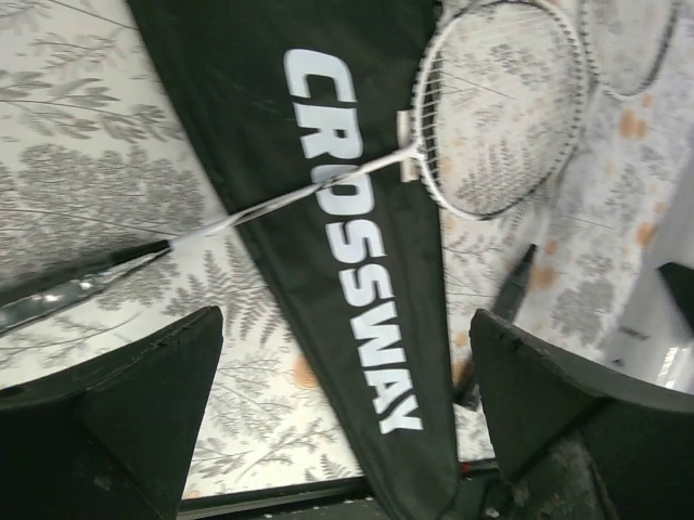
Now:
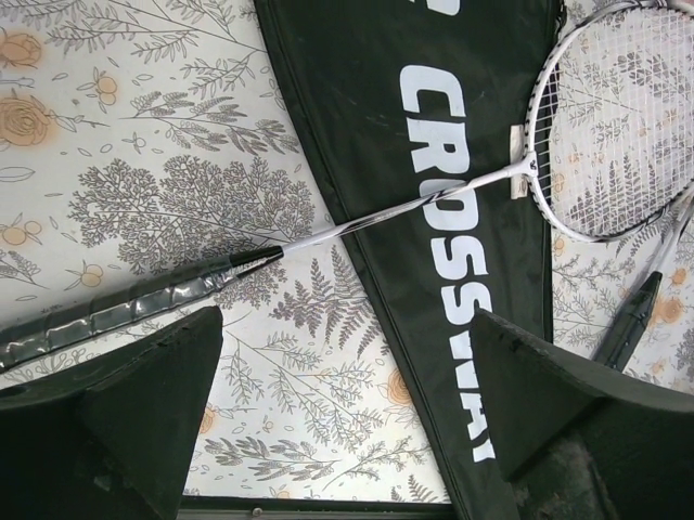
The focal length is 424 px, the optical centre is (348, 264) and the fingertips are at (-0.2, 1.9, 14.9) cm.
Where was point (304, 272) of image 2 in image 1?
[197, 265]
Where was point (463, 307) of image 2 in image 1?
[362, 288]
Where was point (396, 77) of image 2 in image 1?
[280, 61]
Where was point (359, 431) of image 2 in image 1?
[268, 420]
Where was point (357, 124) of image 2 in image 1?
[242, 109]
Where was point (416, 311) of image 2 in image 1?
[317, 296]
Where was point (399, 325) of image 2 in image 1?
[301, 312]
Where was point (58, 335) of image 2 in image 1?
out of view
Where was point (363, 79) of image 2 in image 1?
[247, 62]
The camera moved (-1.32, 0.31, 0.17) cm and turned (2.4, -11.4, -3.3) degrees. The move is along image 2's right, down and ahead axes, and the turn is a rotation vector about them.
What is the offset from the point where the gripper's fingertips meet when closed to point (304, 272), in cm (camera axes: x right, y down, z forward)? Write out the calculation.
Same point in image 1: (197, 265)
Lens distortion: small
Corrected for the turn = (197, 265) rotated by (-2.4, 11.4, 3.3) degrees = (286, 276)
Shift in x = 286 - 304 = -18 px
Pixels from centre = 286 - 348 = -62 px
Depth = (focal length · move right - pixels from centre · move ahead) / shift = (424 · (-1.32) - (-62) · 0.17) / (-18) = (-559.68 - (-10.54)) / (-18) = -549.14 / (-18) = 30.5 cm
Right of the camera = (x - centre x) · depth / focal length = (304 - 348) · 30.5 / 424 = -3.2 cm
Down from the camera = (y - centre y) · depth / focal length = (272 - 264) · 30.5 / 424 = 0.6 cm
Offset = (right, down, depth) - fingertips = (-3.2, 0.6, 30.5) - (-0.2, 1.9, 14.9) = (-3.0, -1.3, 15.6) cm
Between the fingers? no
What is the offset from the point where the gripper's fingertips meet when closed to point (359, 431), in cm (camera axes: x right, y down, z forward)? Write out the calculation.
Same point in image 1: (268, 420)
Lens distortion: small
Corrected for the turn = (268, 420) rotated by (-2.4, 11.4, 3.3) degrees = (343, 435)
Shift in x = 343 - 359 = -16 px
Pixels from centre = 343 - 348 = -5 px
Depth = (focal length · move right - pixels from centre · move ahead) / shift = (424 · (-1.32) - (-5) · 0.17) / (-16) = (-559.68 - (-0.85)) / (-16) = -558.83 / (-16) = 34.9 cm
Right of the camera ≈ 0.9 cm
Down from the camera ≈ 13.9 cm
Offset = (right, down, depth) - fingertips = (0.9, 13.9, 34.9) - (-0.2, 1.9, 14.9) = (1.1, 12.0, 20.0) cm
Between the fingers? no
